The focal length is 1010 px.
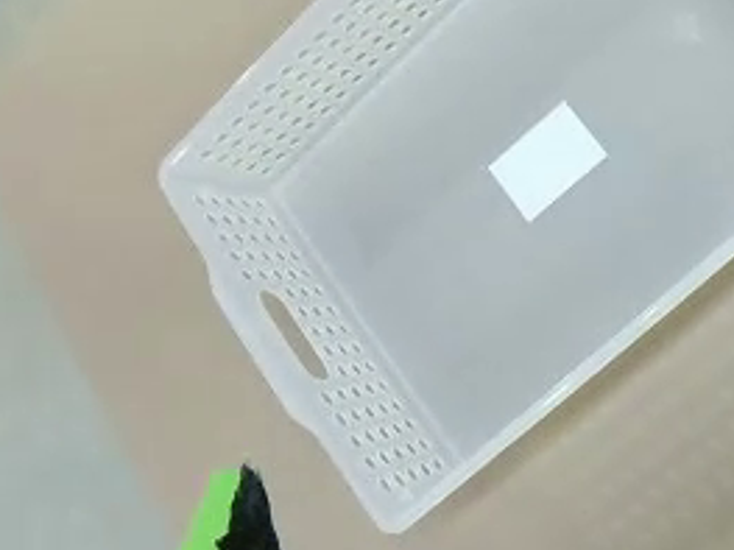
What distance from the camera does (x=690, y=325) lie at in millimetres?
440

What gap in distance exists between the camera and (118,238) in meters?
0.608

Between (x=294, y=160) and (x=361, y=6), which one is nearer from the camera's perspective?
(x=361, y=6)

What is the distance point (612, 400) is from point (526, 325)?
55 mm

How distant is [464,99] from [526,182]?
5.5cm

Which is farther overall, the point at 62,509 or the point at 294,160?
the point at 62,509

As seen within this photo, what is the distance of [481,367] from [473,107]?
0.129m

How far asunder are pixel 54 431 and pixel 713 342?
5.158ft

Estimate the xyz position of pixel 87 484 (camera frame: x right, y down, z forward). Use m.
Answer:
(-0.509, 0.377, 1.763)

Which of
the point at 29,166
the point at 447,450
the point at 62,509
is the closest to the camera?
the point at 447,450

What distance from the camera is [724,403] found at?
1.415 ft

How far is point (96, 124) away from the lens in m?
0.622

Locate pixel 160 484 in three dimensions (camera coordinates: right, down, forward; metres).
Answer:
(-0.124, 0.124, 0.586)

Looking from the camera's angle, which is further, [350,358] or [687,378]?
[350,358]

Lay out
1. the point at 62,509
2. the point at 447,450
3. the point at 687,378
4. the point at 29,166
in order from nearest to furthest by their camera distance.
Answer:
1. the point at 687,378
2. the point at 447,450
3. the point at 29,166
4. the point at 62,509

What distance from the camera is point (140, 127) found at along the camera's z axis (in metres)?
0.602

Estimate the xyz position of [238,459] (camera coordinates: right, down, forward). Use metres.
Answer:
(-0.073, 0.103, 0.560)

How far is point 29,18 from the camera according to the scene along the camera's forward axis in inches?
73.43

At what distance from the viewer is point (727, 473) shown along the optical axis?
430mm

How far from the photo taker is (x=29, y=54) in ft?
2.157

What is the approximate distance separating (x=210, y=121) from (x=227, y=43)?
107 mm

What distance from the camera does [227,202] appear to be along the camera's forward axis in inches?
20.24
